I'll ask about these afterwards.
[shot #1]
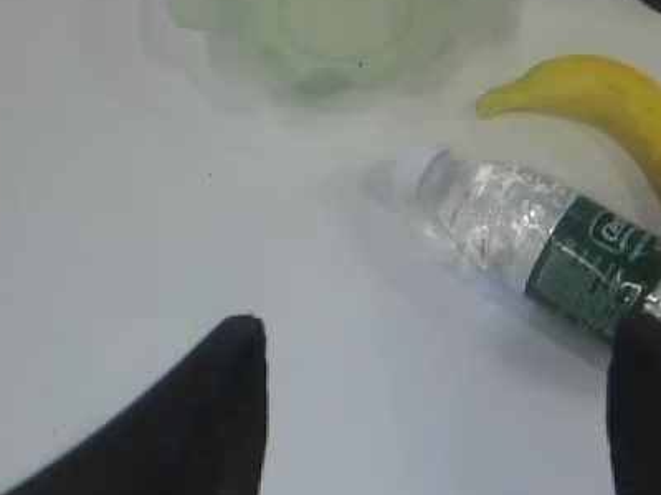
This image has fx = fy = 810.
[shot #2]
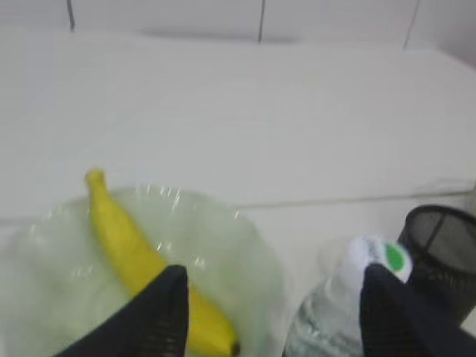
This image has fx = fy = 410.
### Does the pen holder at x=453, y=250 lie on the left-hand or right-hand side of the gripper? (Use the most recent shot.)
The pen holder at x=453, y=250? right.

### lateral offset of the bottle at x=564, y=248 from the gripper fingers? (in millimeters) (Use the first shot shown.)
Just about 64 mm to the right.

